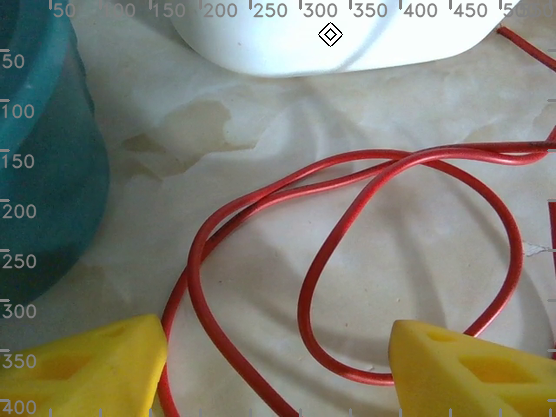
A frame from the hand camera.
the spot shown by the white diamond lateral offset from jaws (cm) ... right by 2
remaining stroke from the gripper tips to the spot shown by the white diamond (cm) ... 5
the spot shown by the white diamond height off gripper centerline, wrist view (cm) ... up by 7
